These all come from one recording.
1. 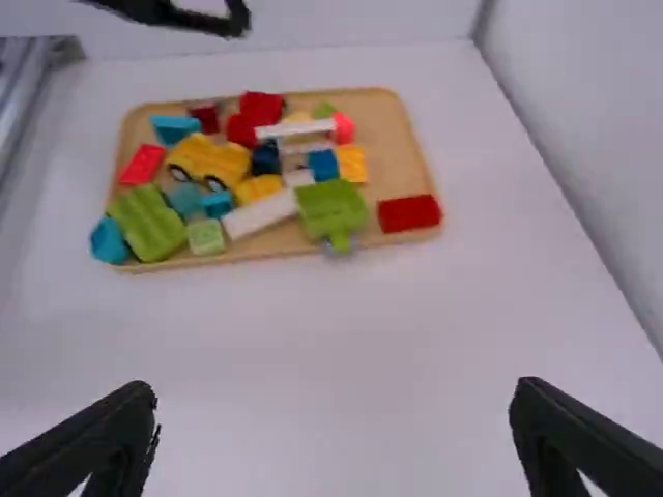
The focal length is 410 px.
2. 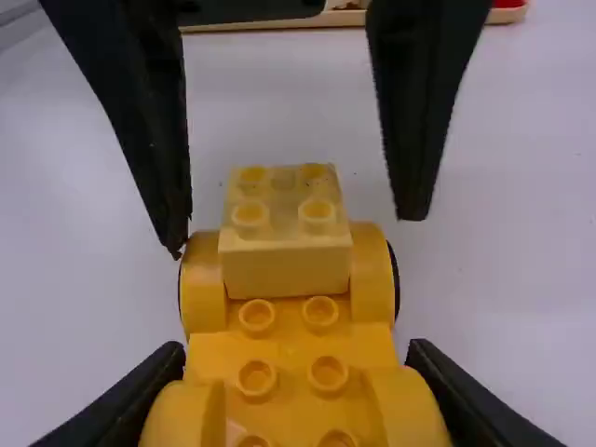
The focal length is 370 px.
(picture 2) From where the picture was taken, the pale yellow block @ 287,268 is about 9.0 centimeters away.
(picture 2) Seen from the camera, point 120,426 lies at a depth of 5.8 centimeters.
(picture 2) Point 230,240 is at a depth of 8.9 centimeters.
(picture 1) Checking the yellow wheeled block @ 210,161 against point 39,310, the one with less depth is point 39,310.
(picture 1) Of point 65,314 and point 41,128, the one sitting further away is point 41,128.
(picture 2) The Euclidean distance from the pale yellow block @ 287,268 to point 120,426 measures 4.7 centimeters.
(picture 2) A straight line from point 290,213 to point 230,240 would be 1.7 centimeters long.
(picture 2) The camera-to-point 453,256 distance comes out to 13.6 centimeters.
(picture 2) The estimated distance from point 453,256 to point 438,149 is 5.8 centimeters.
